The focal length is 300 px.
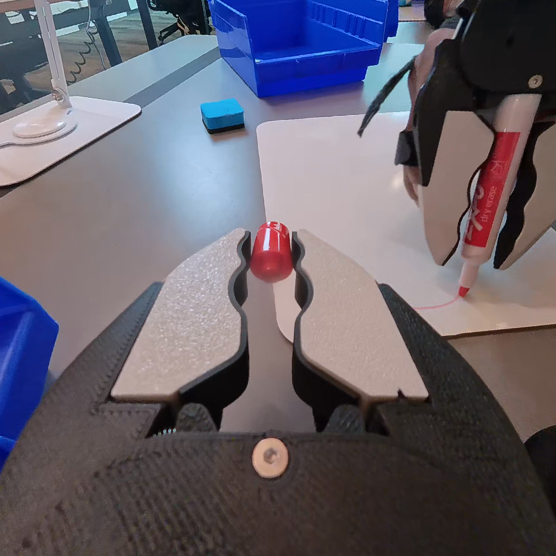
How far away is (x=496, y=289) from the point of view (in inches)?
8.27

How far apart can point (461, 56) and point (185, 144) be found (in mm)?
299

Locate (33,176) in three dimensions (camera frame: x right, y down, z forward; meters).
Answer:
(-0.269, -0.112, 0.313)

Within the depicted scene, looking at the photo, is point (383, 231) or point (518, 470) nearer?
point (518, 470)

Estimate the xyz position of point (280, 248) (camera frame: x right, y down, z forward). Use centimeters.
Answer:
(0.1, -1.3, 12.1)

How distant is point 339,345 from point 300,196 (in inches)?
8.86

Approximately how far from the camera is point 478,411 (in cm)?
6.4

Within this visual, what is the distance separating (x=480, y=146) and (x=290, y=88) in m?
0.371

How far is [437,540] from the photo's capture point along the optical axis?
0.045 m

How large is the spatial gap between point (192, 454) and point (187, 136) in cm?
39.2

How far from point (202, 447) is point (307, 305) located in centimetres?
4.6

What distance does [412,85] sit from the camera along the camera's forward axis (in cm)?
19.7

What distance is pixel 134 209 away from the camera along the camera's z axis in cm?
27.4

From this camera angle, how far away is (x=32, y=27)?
130.5 centimetres

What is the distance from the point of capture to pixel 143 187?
29.6 centimetres

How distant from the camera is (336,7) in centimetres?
49.5

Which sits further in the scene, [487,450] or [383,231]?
[383,231]

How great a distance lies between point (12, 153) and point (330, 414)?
459 mm

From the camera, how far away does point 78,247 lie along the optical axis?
0.245m

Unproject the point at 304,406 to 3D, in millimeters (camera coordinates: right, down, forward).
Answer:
(14, 67, 167)
